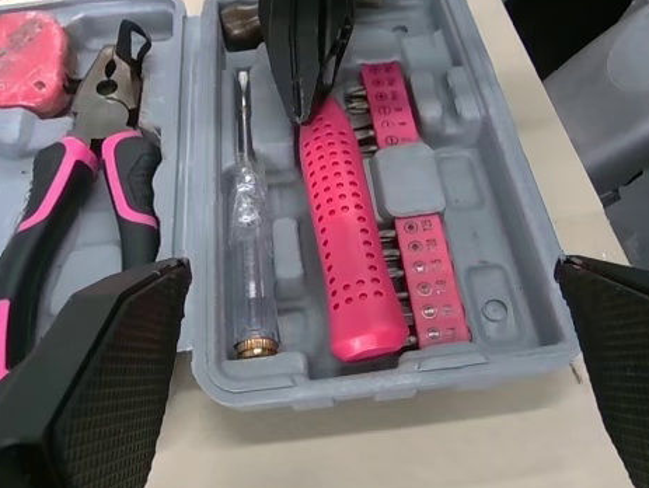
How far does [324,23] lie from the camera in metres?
0.193

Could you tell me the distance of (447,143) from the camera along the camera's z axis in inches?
8.53

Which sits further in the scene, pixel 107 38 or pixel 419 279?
pixel 107 38

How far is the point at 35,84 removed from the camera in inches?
9.35

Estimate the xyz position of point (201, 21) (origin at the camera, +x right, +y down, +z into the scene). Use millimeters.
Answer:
(-57, -103, 253)

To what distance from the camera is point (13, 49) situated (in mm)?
248

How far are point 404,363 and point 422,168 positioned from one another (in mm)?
74

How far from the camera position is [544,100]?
9.30 inches

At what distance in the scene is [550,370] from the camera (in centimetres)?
15.9

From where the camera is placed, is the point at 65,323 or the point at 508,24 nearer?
the point at 65,323

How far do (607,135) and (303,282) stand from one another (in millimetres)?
268

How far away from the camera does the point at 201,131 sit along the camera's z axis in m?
0.219

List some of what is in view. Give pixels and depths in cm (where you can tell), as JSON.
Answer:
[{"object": "pink dotted handle", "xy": [341, 234], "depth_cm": 18.6}, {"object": "clear-handled tester screwdriver", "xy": [251, 243]}]

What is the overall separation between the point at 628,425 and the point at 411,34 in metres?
0.215

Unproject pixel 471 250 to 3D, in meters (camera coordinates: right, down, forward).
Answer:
(0.052, 0.002, 0.196)

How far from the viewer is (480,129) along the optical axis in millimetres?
216

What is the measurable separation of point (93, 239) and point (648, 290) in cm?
19.0

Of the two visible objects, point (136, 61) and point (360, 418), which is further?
point (136, 61)
